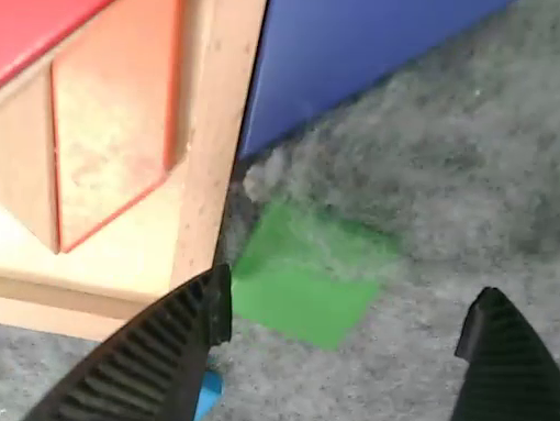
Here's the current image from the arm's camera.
The dark blue-purple triangle @ (359, 18) sits 0.10 meters from the camera.
The camera is separated from the green square @ (311, 276) by 0.13 meters.
Checking the surface at (377, 46) against the surface at (46, 307), the farther from the camera turns out to be the surface at (46, 307).
From where the picture was taken, the surface at (11, 242) is about 0.13 meters away.
The distance from the camera to the surface at (148, 352) is 0.09 meters.
In the depth comparison of the surface at (460, 364) and the surface at (284, 268), the closer one is the surface at (284, 268).
In this image, the depth of the surface at (161, 185) is roughly 0.12 meters.
The vector from the surface at (148, 352) to the dark blue-purple triangle @ (359, 18) has a length of 0.08 meters.
